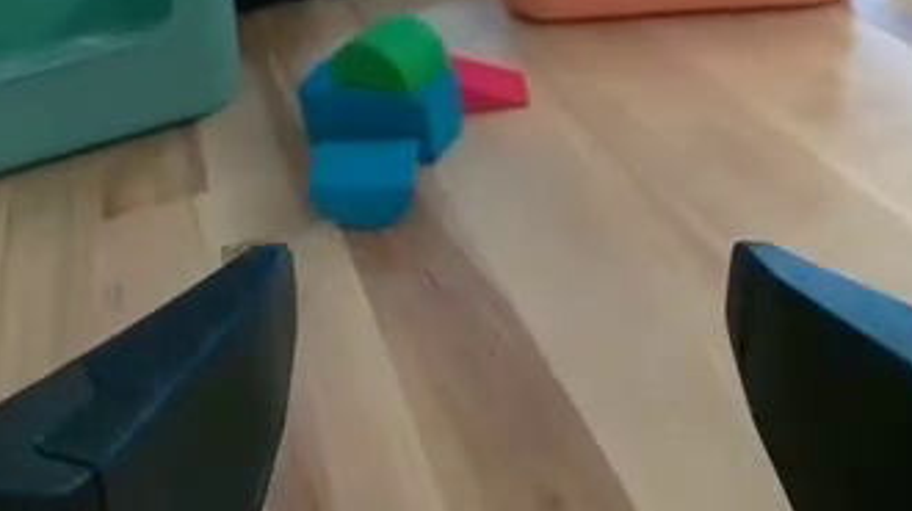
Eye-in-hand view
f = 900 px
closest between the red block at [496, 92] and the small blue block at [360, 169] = The small blue block.
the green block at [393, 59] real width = 4.4 centimeters.
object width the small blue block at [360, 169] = 3.7 centimeters.
